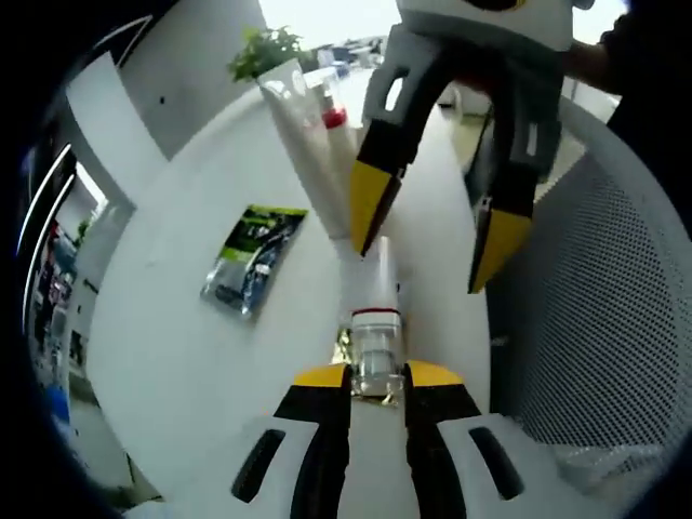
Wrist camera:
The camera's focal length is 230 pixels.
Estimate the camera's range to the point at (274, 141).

42.8 cm

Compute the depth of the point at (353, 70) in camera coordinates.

70.3 cm

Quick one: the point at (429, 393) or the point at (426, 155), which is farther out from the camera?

the point at (426, 155)

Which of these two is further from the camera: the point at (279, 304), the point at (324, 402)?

the point at (279, 304)

